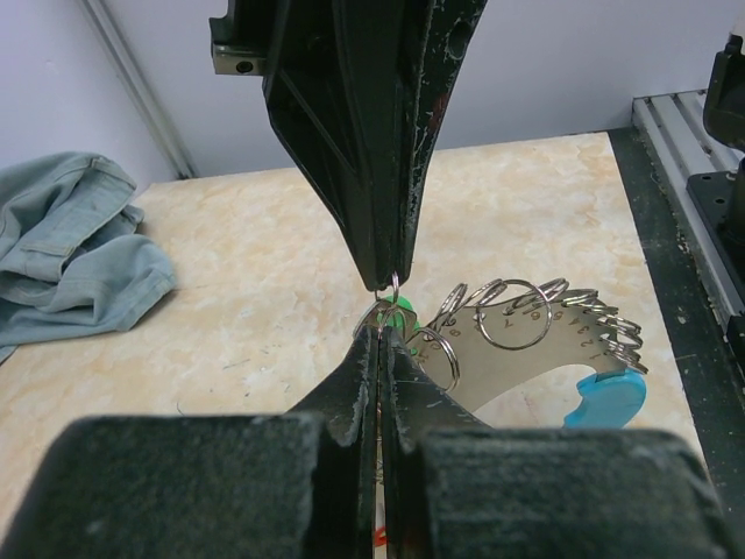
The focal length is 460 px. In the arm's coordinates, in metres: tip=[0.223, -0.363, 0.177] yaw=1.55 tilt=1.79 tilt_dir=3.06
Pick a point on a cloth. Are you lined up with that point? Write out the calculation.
Cloth: pixel (78, 274)
Spot straight below the gripper: (462, 548)
Error right in the picture ~ -0.343 m
Error up in the picture ~ 0.260 m
Picture right, in the arm's axes = (cos(yaw), sin(yaw)) = (cos(1.55), sin(1.55)) = (0.021, 1.000)
Picture up, in the arm's axes = (-sin(yaw), cos(yaw)) = (-1.000, 0.021)
Move = error right * picture right + error up * picture up = -0.343 * (0.021, 1.000) + 0.260 * (-1.000, 0.021) = (-0.267, -0.338) m
Target = tip + move = (0.223, -0.363) + (-0.267, -0.338) = (-0.044, -0.701) m
Distance to move = sqrt((-0.267)**2 + (-0.338)**2) = 0.431 m
Lined up (within 0.02 m)? 0.431 >= 0.02, so no
